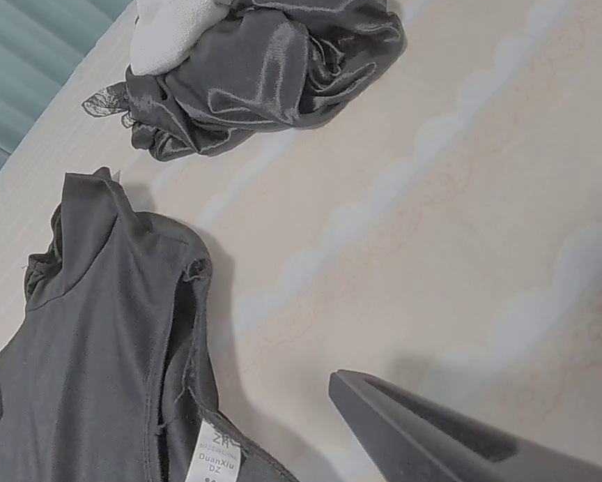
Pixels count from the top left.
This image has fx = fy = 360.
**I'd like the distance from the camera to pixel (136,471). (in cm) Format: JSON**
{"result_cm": 15.1}

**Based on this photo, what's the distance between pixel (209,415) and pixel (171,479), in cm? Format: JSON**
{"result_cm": 4.3}

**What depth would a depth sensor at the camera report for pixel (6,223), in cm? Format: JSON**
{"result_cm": 55.3}

